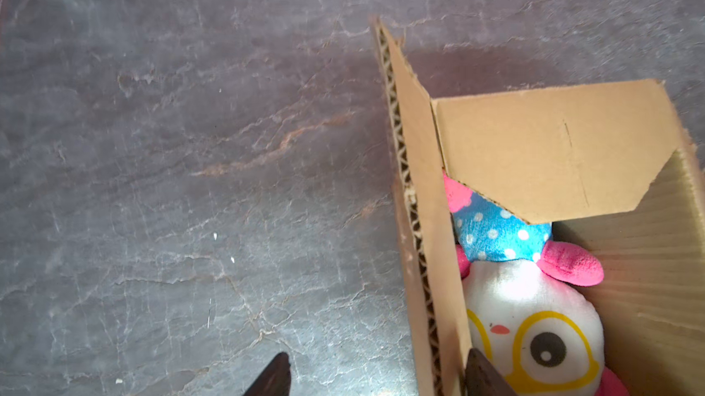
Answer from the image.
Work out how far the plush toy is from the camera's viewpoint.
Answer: Roughly 17.9 centimetres.
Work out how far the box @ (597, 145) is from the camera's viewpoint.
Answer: Roughly 16.1 centimetres.
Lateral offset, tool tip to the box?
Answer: Right 12.9 centimetres.
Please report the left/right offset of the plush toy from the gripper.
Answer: Right 10.3 centimetres.
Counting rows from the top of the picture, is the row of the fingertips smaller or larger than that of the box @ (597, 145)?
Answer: Larger.
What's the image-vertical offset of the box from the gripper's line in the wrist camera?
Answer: Up 4.5 centimetres.
